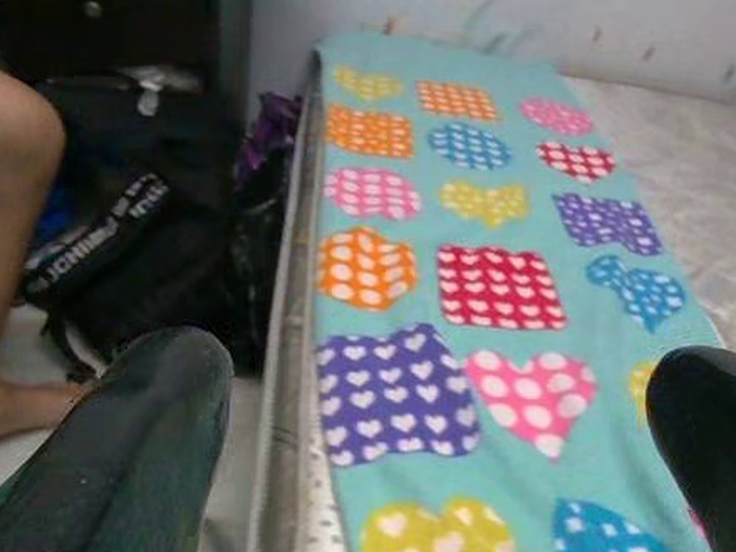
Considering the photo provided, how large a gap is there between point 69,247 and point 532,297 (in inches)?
30.92

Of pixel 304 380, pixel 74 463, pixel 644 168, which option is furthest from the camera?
pixel 644 168

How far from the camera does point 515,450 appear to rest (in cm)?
54.9

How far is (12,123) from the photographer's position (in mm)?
754

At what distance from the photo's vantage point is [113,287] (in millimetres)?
1099

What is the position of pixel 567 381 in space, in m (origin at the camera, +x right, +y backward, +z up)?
(0.190, -0.632, -0.100)

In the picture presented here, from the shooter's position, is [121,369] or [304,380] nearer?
[121,369]

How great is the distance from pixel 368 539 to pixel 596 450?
0.729 feet

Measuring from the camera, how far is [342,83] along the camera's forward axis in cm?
110.9

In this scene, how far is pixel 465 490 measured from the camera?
1.650 feet

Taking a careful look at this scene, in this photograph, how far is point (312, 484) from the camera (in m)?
0.512

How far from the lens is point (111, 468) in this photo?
0.211 ft

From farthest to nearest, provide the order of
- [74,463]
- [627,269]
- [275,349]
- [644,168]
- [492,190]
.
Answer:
[644,168], [492,190], [627,269], [275,349], [74,463]

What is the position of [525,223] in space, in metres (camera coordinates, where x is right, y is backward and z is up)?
(0.201, -0.862, 0.066)

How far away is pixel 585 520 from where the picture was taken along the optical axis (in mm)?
505

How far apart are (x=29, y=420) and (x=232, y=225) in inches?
15.48

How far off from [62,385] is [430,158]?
62.9 cm

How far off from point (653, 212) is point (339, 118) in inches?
18.63

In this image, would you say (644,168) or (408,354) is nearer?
(408,354)

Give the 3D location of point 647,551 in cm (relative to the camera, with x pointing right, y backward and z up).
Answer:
(21.3, -49.3, -20.9)

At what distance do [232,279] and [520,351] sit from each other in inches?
20.95

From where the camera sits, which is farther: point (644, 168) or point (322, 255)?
point (644, 168)

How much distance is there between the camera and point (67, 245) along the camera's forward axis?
115.0 centimetres
